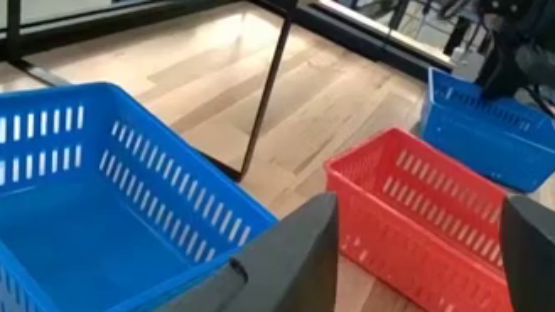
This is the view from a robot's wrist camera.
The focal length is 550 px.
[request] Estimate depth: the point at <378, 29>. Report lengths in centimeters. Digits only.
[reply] 79.0
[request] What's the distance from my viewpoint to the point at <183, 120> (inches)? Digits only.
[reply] 18.0
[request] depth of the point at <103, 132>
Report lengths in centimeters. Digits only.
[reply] 35.5
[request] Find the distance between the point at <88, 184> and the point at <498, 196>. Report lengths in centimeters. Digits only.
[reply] 27.6
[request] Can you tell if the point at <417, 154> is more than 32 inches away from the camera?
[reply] no
